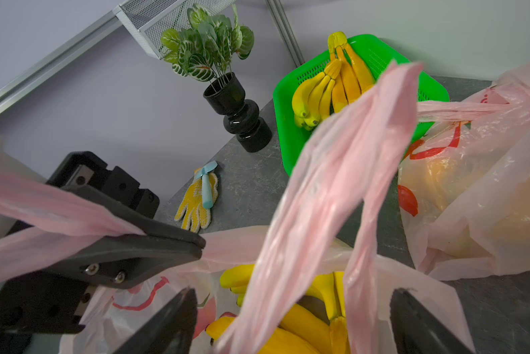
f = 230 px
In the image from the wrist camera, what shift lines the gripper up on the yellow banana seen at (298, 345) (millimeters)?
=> right: 7, down: 178
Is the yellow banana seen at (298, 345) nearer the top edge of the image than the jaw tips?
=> no
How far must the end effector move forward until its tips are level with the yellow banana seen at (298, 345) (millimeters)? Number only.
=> 81
